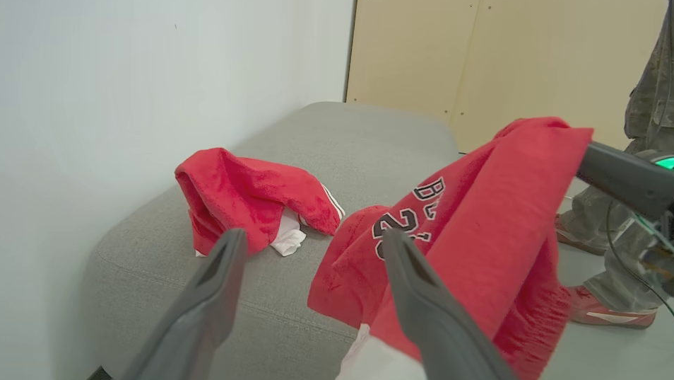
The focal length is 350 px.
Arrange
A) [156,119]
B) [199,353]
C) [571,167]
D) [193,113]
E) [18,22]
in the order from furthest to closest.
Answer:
[193,113] > [156,119] > [18,22] > [571,167] > [199,353]

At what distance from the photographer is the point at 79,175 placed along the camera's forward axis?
0.479 metres

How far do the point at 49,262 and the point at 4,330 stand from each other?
0.098 metres

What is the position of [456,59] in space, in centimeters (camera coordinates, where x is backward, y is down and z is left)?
(-168.1, -62.4, -57.3)

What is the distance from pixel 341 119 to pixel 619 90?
1.395 m

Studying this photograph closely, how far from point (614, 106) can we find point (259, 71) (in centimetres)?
162.9

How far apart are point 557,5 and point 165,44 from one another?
1644 millimetres

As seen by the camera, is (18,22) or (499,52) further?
(499,52)

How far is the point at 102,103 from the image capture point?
19.25 inches

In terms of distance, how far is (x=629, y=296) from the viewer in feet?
2.690

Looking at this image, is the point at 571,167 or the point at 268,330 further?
the point at 268,330

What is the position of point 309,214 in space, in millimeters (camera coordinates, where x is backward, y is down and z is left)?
(-449, 32, 36)

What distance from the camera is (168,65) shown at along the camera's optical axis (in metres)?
0.596

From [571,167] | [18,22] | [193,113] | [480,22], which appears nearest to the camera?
[571,167]

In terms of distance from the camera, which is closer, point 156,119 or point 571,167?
point 571,167

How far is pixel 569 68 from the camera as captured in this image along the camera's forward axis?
1.591m

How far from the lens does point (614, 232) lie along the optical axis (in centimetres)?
110.7

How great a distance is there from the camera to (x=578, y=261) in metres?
1.136

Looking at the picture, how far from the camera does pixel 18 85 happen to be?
0.373 m

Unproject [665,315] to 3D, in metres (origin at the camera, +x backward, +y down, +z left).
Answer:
(-0.936, 0.340, -0.894)

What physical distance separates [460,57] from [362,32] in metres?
0.482

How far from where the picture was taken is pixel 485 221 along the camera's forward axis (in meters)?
0.152

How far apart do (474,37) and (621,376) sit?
55.33 inches
